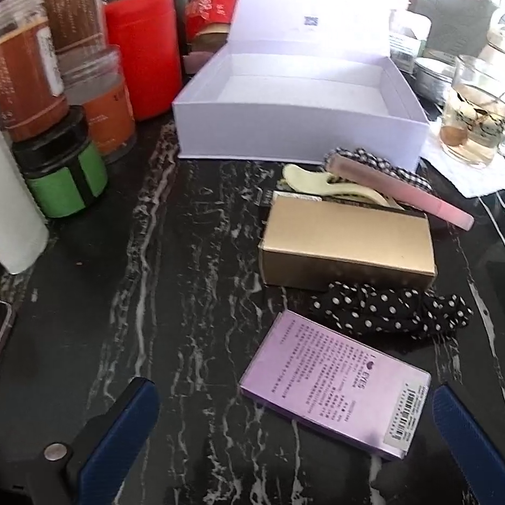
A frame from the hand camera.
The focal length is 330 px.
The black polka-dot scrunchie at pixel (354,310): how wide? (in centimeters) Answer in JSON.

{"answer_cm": 2.5}

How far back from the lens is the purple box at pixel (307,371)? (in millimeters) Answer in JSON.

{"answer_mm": 162}

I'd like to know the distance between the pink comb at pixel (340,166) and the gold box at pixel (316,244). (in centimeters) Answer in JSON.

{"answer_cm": 6.1}

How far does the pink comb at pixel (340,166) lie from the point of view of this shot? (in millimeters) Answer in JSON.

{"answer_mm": 203}

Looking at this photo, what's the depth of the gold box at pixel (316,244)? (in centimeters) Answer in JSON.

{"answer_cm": 18.0}

